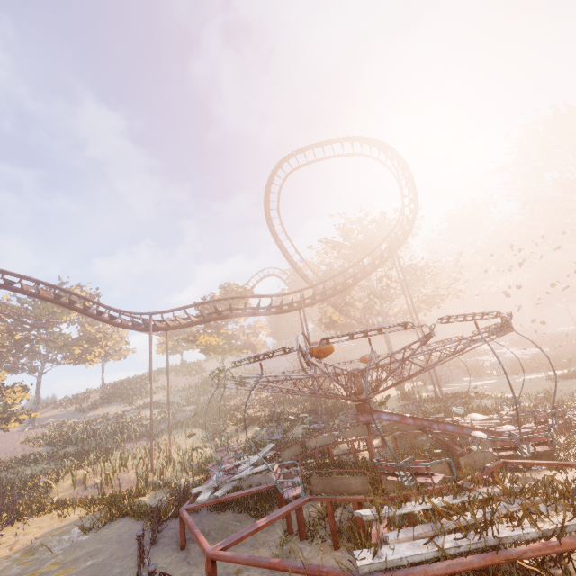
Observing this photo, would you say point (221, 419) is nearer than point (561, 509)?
No

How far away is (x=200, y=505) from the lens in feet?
25.5

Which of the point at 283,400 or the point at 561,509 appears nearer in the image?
the point at 561,509

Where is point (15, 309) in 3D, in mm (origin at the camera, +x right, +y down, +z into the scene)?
(-33470, 2600, 35406)

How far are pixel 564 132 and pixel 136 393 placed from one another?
3561 inches

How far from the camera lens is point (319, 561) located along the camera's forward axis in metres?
5.60

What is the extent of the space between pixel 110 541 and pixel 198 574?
4.43 metres

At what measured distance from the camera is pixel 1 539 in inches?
413

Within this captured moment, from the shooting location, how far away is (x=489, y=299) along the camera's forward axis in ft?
252

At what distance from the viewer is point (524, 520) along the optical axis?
4.28m

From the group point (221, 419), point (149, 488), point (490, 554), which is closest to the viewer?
point (490, 554)

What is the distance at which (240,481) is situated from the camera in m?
12.2

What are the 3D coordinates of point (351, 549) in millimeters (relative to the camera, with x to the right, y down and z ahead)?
(1275, 5252, 5785)

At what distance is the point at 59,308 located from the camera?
4006 centimetres

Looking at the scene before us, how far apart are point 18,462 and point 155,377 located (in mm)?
36744

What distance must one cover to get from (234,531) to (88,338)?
1742 inches

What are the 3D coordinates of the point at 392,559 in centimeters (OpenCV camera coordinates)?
(143, 371, 394)

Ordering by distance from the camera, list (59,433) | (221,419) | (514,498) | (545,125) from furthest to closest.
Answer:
1. (545,125)
2. (59,433)
3. (221,419)
4. (514,498)

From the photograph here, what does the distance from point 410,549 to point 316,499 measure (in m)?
3.22

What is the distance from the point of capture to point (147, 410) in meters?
39.1

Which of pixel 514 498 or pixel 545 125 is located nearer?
pixel 514 498

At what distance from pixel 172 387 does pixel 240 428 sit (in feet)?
103

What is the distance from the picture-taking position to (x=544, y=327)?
76.3m
